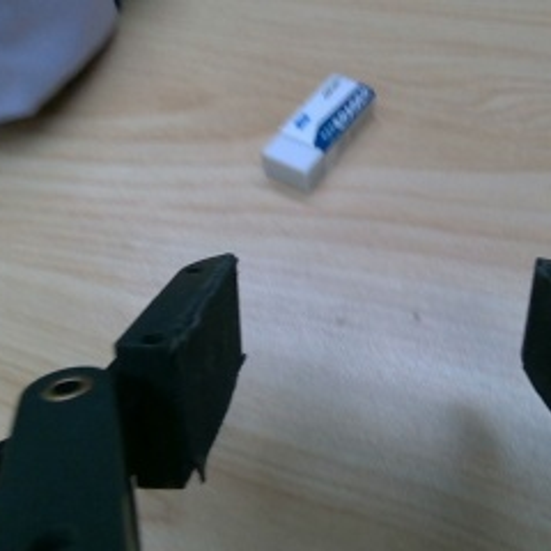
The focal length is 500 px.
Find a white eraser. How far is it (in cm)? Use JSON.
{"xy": [306, 143], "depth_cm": 15.2}
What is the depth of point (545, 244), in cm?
14.4
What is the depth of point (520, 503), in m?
0.109
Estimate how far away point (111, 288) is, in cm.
13.9
